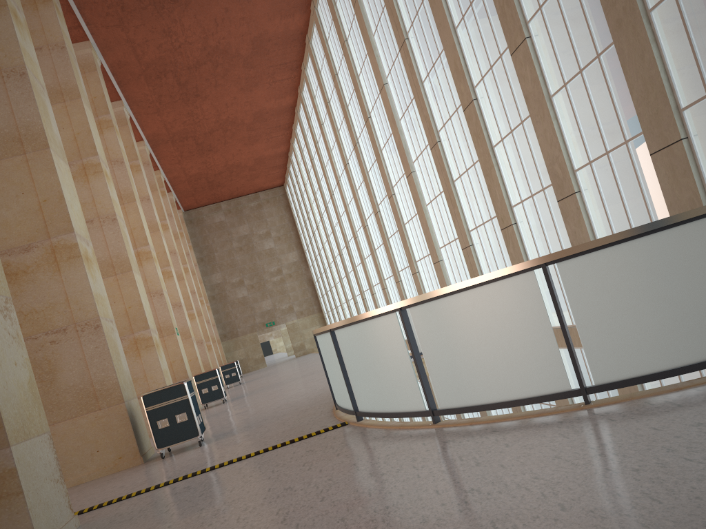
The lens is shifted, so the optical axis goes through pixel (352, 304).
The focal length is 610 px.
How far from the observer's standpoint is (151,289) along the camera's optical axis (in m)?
27.1

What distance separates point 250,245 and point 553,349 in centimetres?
5678

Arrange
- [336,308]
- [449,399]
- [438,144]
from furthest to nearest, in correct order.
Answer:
[336,308], [438,144], [449,399]

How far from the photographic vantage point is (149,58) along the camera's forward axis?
30.6 m

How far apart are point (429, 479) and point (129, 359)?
16.7 metres

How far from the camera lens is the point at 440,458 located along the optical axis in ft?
21.6

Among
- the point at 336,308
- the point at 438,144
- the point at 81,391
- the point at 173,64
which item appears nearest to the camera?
the point at 81,391

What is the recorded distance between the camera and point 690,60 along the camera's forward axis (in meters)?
9.31

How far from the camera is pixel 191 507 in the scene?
7.90m

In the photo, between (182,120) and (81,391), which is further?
(182,120)

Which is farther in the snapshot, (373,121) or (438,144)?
(373,121)

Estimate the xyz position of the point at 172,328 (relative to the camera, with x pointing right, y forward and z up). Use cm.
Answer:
(-802, 2713, -109)

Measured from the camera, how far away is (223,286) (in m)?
61.2

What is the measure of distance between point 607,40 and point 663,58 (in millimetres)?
1481

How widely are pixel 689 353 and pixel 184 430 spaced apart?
1068cm

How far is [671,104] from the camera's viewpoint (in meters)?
9.75

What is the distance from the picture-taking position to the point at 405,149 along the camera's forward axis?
22.9 m

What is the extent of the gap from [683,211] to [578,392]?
16.6 feet

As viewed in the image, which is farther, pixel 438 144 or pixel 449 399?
pixel 438 144

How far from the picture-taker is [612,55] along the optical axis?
35.8 ft

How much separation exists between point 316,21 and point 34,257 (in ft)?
70.2

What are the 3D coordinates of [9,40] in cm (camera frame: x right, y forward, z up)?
(-804, 1430, 618)

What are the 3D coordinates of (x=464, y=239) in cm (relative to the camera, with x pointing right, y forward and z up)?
(361, 1978, 211)
